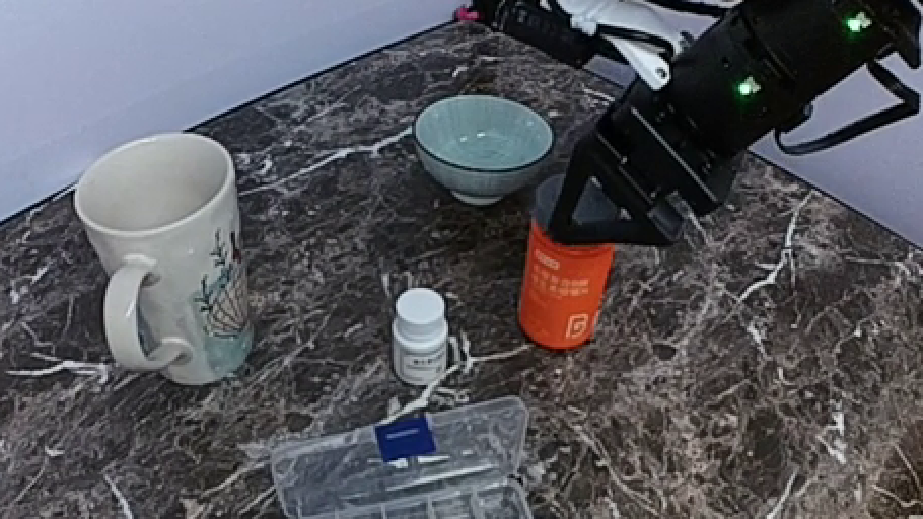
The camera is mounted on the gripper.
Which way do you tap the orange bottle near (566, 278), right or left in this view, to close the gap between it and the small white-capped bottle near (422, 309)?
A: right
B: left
B

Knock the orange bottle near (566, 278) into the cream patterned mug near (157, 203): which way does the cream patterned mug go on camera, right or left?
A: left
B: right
A

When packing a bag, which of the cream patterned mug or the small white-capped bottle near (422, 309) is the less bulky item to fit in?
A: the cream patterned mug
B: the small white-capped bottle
B

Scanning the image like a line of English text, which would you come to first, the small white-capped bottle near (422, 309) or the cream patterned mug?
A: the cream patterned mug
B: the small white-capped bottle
A

